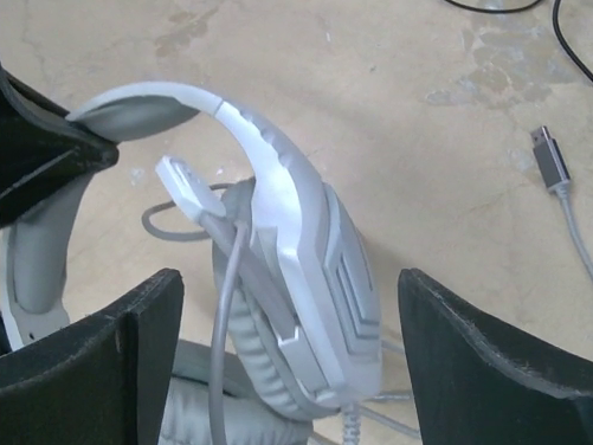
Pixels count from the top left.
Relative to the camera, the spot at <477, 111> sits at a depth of 40.2 cm.
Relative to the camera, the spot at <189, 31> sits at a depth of 49.8 cm.
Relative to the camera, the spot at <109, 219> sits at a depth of 47.4 cm.
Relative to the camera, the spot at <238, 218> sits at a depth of 22.0 cm.
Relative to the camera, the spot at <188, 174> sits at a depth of 19.3 cm.
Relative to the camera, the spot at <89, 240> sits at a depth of 47.4 cm.
